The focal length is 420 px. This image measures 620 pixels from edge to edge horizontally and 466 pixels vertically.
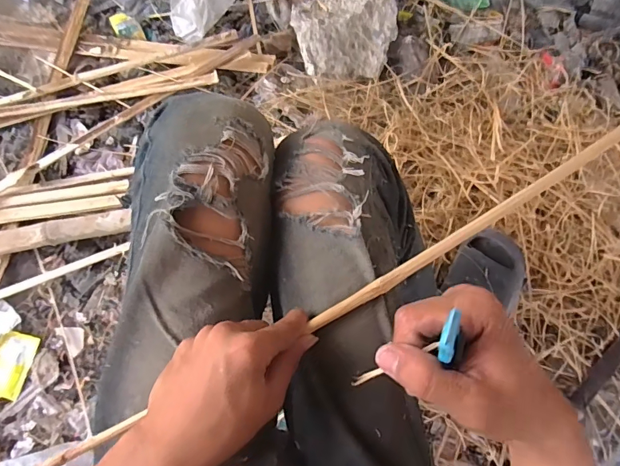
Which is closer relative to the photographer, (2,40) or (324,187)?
(324,187)

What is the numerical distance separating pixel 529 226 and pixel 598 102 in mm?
367

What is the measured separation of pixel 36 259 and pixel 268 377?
67.6cm

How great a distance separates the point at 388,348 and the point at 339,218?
14.5cm

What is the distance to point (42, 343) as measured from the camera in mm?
759

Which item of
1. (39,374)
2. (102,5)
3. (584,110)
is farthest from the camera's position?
(102,5)

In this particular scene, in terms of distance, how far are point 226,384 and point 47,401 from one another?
624mm

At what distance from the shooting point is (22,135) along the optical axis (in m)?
0.851

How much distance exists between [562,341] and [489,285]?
0.539 feet

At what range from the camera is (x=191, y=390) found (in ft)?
0.980

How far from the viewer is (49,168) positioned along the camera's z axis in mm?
823

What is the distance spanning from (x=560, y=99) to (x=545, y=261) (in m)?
0.379

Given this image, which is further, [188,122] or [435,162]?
[435,162]

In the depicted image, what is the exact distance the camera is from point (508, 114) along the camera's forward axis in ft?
2.831

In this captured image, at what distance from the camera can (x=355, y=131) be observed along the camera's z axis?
40.9 centimetres

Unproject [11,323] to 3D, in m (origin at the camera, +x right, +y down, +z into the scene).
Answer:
(-0.507, 0.152, 0.755)

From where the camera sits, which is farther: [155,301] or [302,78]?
[302,78]

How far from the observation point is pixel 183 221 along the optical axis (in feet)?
1.122

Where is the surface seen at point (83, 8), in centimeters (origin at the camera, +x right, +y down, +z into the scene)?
(-49.8, -49.5, 92.5)

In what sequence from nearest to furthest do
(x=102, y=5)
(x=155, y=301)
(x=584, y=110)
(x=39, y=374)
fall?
(x=155, y=301) → (x=39, y=374) → (x=584, y=110) → (x=102, y=5)

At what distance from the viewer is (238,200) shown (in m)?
0.359

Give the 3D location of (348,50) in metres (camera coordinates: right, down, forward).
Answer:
(0.080, -0.382, 0.851)

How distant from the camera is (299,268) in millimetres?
380
